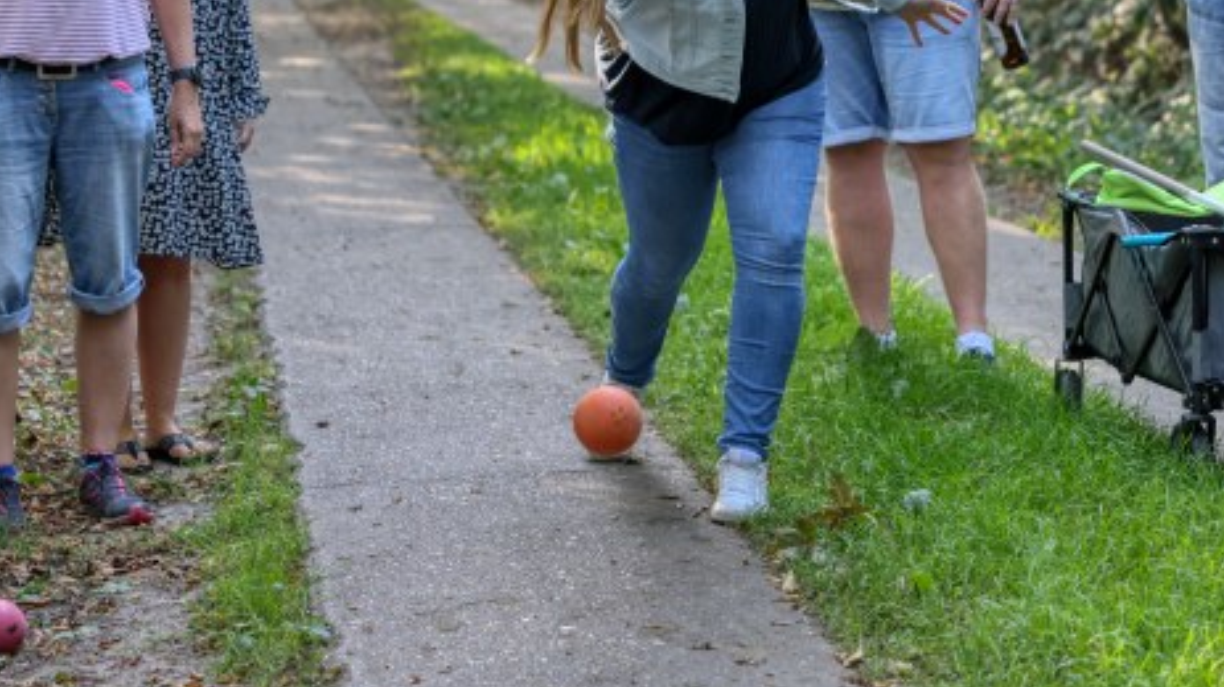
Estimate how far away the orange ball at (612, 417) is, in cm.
596.5
